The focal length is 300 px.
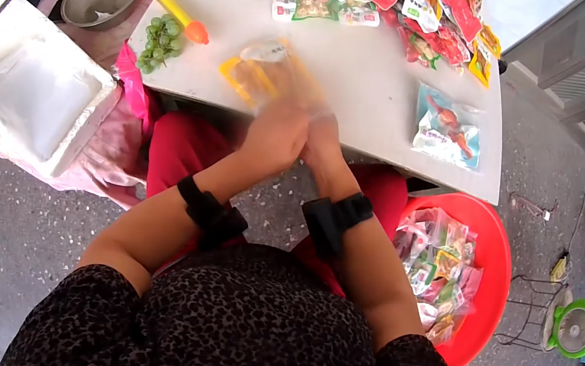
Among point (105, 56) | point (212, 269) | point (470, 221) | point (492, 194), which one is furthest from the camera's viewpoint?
point (470, 221)

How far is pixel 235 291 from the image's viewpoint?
245 millimetres

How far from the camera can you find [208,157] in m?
0.543

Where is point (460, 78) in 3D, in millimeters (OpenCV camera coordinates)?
(370, -221, 548)

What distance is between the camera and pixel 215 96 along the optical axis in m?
0.454

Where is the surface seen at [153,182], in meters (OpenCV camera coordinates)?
(-0.235, -0.001, 0.469)

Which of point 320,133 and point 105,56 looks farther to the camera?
point 105,56

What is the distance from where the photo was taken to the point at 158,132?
0.472 m

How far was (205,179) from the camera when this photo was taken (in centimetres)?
34.6

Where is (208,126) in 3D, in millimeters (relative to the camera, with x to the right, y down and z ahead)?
(-165, -112, 573)

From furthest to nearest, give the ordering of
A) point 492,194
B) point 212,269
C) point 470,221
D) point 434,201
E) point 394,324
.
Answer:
point 470,221
point 434,201
point 492,194
point 394,324
point 212,269

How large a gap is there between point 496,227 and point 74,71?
129.4cm

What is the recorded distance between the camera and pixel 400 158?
1.640 ft

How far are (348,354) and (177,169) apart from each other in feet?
1.253

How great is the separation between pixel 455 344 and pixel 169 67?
119.5 centimetres

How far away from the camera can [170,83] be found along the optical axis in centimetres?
44.8

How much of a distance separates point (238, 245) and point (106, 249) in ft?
0.712

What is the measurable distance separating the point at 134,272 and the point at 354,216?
267mm

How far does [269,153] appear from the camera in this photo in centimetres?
35.9

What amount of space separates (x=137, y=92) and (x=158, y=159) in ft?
0.397

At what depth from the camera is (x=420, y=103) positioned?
0.503m

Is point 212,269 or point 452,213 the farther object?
point 452,213

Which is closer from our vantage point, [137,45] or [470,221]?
[137,45]
